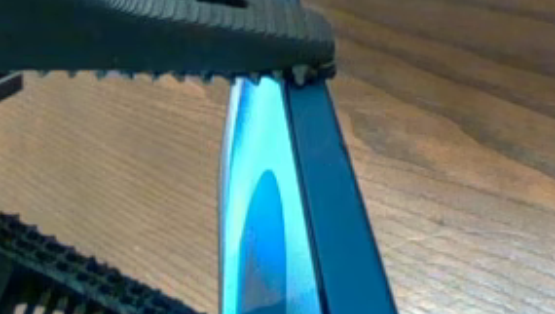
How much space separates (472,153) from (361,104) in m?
0.048

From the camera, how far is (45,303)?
15.0 centimetres

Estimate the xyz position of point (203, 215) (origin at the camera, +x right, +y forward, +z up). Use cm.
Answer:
(-3.5, 29.2, -2.7)

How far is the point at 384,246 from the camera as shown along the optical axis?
241mm

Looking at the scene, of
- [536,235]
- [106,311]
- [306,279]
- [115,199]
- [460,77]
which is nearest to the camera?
[306,279]

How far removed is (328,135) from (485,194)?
152 mm

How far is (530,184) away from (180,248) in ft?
0.512

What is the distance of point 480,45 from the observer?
23.4cm

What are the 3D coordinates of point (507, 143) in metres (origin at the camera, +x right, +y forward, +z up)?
(0.078, 0.223, 0.004)

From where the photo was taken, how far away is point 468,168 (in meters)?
0.229

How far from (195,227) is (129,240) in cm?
4.4

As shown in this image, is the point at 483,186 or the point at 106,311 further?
the point at 483,186

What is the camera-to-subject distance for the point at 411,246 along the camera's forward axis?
0.236 meters

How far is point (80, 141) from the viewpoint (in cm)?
34.8

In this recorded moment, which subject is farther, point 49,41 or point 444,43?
point 444,43

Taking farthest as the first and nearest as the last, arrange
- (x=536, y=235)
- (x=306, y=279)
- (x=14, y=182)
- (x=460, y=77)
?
(x=14, y=182), (x=460, y=77), (x=536, y=235), (x=306, y=279)

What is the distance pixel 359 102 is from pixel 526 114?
0.063m

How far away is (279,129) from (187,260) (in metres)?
0.208

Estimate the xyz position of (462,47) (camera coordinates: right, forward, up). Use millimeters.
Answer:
(66, 237, 39)

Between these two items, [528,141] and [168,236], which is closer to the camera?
[528,141]

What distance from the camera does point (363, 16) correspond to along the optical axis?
26.1 cm

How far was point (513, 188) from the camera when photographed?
0.720 feet

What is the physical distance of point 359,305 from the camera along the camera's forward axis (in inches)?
2.42
